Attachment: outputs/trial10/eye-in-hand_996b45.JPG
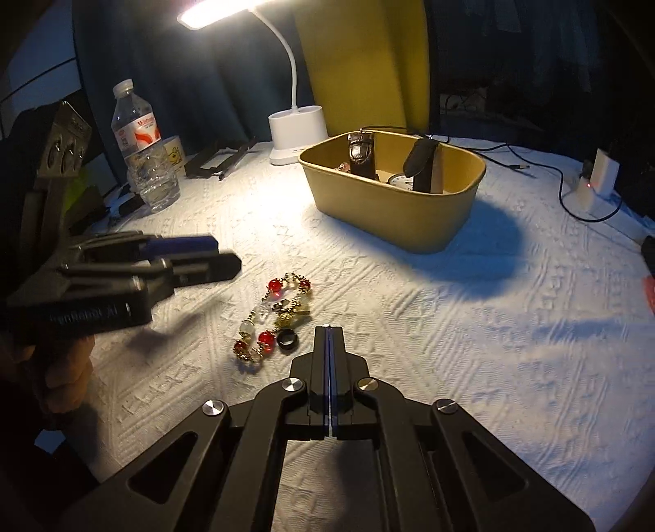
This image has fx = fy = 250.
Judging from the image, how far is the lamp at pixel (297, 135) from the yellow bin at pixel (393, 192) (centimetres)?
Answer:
28.4 centimetres
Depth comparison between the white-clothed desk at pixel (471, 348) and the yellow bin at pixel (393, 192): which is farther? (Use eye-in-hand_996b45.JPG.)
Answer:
The yellow bin
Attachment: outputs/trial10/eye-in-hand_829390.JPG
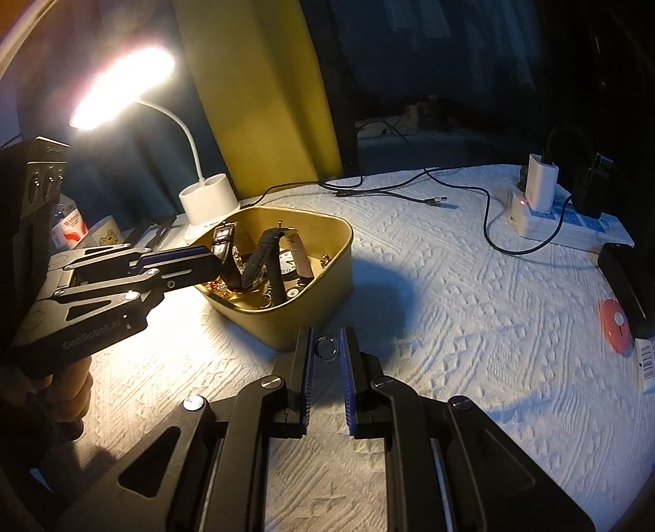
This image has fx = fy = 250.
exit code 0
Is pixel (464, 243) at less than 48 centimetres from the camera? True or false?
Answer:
True
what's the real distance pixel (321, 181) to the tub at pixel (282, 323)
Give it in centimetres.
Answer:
33.4 centimetres
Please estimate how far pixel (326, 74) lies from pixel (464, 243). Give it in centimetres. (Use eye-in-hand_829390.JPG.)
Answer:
30.6 centimetres
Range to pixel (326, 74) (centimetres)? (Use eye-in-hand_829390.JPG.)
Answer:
29.1 centimetres
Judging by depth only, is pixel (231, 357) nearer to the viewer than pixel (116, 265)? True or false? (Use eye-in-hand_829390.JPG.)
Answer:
False
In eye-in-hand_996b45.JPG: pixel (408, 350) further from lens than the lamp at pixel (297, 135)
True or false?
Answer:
False
